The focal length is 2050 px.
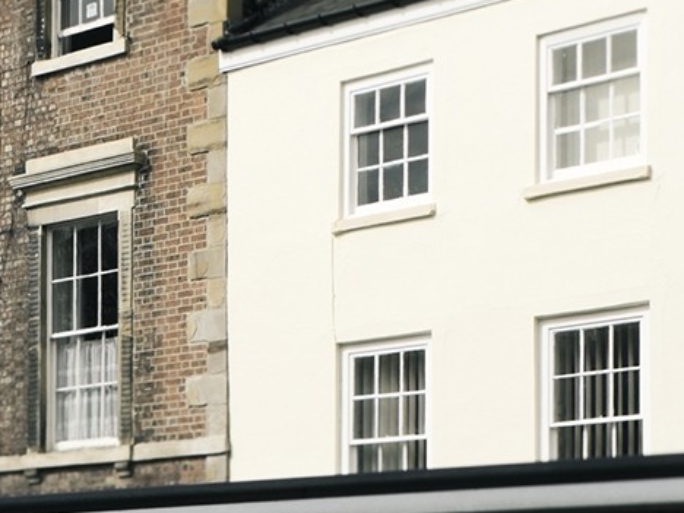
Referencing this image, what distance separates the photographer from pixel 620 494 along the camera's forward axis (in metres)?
3.47

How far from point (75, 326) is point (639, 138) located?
24.2 feet

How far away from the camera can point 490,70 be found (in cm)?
1978

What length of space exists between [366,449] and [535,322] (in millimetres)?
2391

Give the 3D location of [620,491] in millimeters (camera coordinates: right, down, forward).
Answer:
(465, 394, 3475)

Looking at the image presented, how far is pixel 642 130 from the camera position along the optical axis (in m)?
18.7

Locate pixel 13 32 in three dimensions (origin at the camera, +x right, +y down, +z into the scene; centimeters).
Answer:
(-387, -264, 2402)

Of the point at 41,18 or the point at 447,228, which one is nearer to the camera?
the point at 447,228

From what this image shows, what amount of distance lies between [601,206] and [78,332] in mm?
6821

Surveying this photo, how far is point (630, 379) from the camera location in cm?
1870

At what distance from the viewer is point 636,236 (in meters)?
18.7

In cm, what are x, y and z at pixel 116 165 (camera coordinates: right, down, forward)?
(-249, -100, 2256)

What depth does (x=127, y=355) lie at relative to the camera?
878 inches

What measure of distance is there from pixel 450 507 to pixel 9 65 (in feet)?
68.7

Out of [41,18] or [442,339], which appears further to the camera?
[41,18]

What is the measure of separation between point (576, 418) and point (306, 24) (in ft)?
16.5

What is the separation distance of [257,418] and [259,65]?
3.71 m

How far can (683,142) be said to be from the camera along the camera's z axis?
18.4 meters

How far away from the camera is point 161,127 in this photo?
73.3 ft

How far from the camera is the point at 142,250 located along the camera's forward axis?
22324mm
